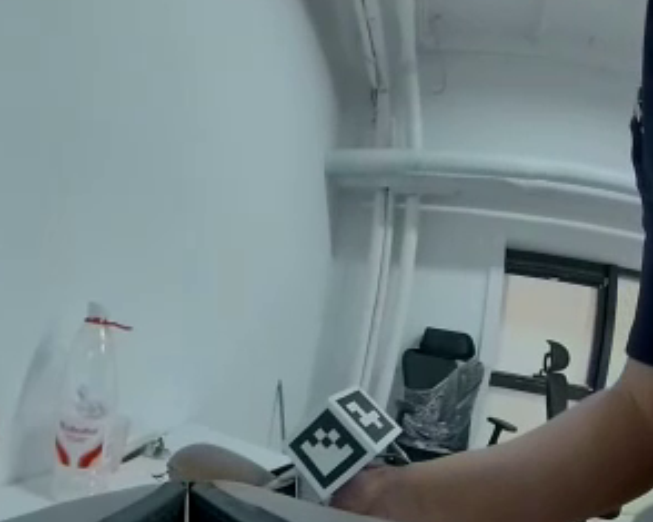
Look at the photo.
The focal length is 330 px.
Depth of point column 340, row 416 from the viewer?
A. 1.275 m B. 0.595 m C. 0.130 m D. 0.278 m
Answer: D
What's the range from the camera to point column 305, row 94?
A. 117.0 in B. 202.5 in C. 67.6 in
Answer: C
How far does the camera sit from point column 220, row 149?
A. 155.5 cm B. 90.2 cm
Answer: B
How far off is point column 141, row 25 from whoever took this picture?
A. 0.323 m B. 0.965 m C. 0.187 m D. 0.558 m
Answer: D
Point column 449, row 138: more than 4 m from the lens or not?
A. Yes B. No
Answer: B
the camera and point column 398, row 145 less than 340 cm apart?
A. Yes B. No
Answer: A
